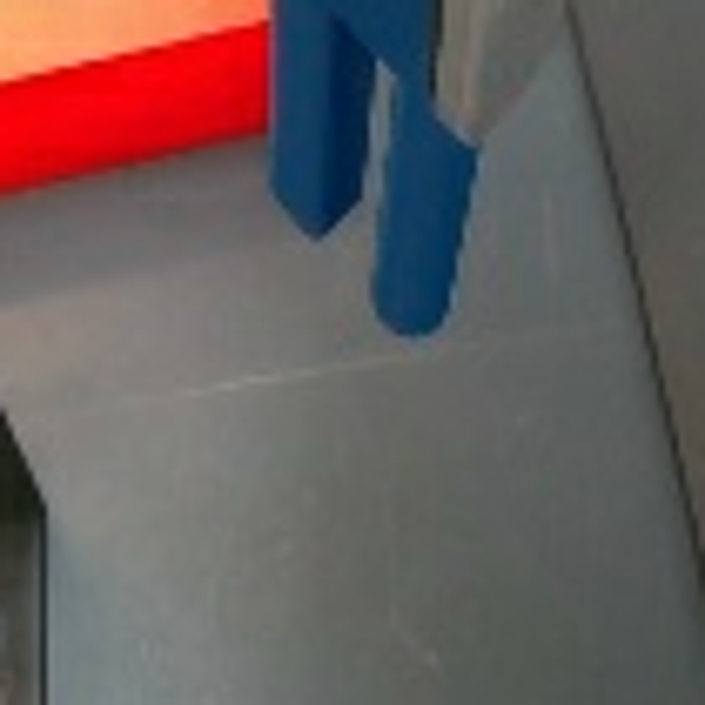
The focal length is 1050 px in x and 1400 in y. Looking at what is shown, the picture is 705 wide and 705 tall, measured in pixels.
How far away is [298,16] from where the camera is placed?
0.529 ft

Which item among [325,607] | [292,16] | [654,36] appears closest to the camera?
[292,16]

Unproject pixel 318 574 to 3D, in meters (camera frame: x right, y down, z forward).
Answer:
(-0.011, 0.051, 0.343)

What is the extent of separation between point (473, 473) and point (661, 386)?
0.07 m

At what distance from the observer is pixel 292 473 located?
1.158ft

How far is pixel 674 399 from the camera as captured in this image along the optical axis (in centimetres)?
35.5

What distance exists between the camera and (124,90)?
0.36 metres

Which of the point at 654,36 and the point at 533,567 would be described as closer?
the point at 533,567

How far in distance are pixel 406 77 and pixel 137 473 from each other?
0.23m

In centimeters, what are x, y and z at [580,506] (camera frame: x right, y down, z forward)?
(7.4, 3.7, 35.3)

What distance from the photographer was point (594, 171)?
39.5 centimetres

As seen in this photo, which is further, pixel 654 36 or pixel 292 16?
pixel 654 36

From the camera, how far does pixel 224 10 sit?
1.161 feet

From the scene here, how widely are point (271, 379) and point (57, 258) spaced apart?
0.283ft

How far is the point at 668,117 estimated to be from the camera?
37.3 cm

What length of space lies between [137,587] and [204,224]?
0.331 ft

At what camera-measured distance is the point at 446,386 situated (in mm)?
365

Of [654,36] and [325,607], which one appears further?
[654,36]

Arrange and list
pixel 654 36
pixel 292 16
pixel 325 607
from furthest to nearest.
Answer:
pixel 654 36 → pixel 325 607 → pixel 292 16

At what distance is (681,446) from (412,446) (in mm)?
87

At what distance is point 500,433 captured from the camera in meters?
0.36

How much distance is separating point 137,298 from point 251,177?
5.5 cm

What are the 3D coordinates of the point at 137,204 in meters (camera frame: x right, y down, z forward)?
(-0.080, -0.041, 0.385)
